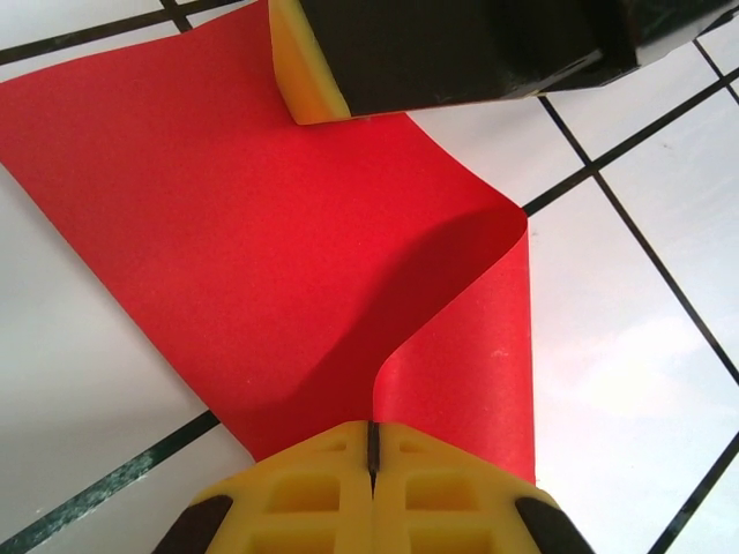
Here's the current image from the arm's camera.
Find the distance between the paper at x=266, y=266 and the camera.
0.113 m
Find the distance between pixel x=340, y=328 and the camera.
0.114 m
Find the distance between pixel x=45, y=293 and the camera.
0.099 m
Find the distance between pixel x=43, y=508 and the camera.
0.089 m
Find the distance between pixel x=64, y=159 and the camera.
0.105 m
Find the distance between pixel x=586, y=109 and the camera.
0.167 m
